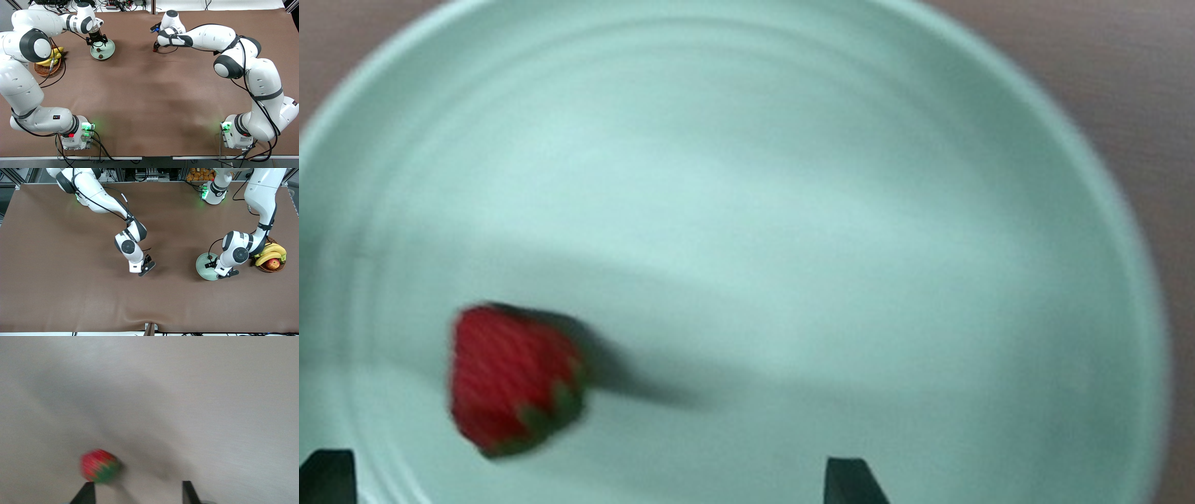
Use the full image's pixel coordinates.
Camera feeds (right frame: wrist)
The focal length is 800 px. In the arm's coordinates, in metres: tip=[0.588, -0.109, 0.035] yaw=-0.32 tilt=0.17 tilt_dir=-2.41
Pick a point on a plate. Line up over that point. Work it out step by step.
Plate: pixel (798, 195)
Going straight down, the gripper lands at: (613, 414)
Error right in the picture: about 0.044 m
Error up in the picture: about 0.057 m
Picture right, in the arm's axes = (cos(yaw), sin(yaw)) = (cos(-0.32), sin(-0.32)) = (0.949, -0.315)
Picture up, in the arm's axes = (-sin(yaw), cos(yaw)) = (0.315, 0.949)
Move = error right * picture right + error up * picture up = 0.044 * (0.949, -0.315) + 0.057 * (0.315, 0.949) = (0.060, 0.040) m
New position = tip + move = (0.588, -0.109) + (0.060, 0.040) = (0.648, -0.069) m
Length of the move = sqrt(0.060^2 + 0.040^2) = 0.072 m
Lined up before moving (within 0.02 m)? 0.072 >= 0.02, so no
